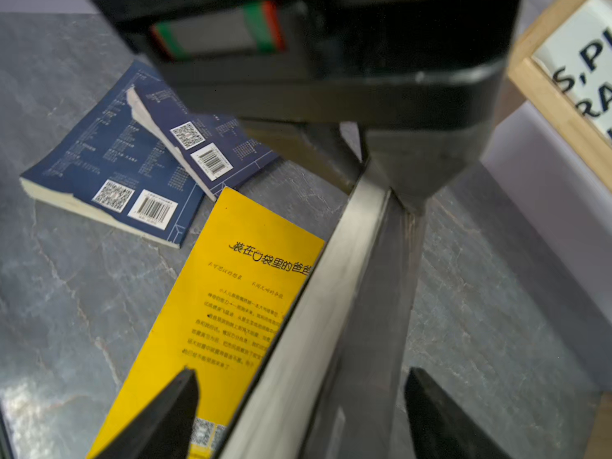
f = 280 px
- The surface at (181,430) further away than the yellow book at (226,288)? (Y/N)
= N
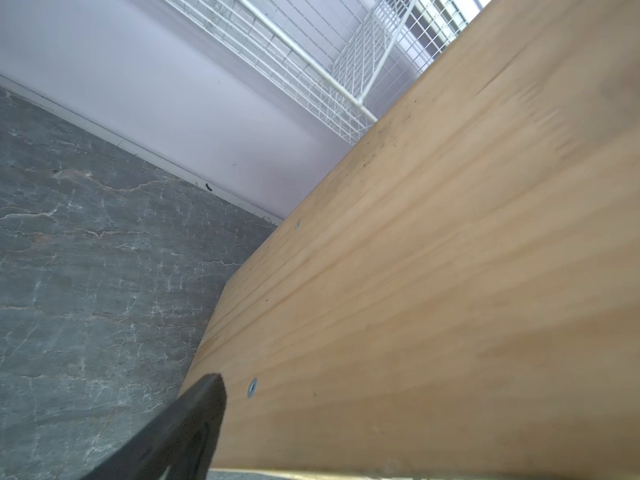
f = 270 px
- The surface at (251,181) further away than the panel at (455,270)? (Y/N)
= Y
